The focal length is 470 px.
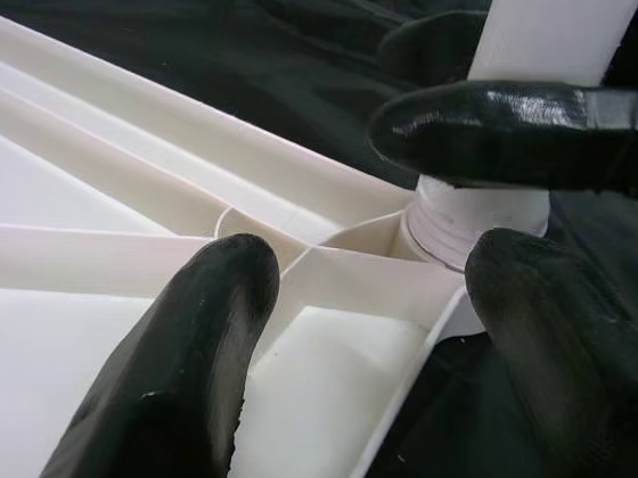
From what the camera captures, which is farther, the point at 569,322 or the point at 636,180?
the point at 636,180

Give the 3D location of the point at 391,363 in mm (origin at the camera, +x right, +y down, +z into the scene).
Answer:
(26, 45, 165)

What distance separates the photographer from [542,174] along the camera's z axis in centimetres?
10.4

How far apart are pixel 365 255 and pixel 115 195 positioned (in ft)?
0.432

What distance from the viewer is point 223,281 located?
76mm

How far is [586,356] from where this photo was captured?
0.196 ft

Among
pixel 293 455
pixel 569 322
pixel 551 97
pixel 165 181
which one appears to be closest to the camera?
pixel 569 322

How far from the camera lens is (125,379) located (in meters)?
0.060

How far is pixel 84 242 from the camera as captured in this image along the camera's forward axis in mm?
166

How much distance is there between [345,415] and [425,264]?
0.058 meters

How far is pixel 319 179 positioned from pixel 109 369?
0.158 meters

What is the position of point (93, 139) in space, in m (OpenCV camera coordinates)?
(-0.110, -0.049, 0.227)

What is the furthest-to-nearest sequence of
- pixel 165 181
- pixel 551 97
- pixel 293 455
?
pixel 165 181 > pixel 293 455 > pixel 551 97

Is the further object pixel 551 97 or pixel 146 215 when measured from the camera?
pixel 146 215

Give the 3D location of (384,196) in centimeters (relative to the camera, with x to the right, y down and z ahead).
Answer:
(2.9, -1.9, 20.5)

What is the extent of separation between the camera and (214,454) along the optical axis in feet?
0.208

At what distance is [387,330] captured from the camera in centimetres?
17.5

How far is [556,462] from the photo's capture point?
0.067 meters

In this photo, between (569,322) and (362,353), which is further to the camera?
(362,353)

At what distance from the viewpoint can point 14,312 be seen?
0.169 m

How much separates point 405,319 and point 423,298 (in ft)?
0.041

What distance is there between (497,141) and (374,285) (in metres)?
0.081

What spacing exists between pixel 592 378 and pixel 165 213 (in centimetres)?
18.5
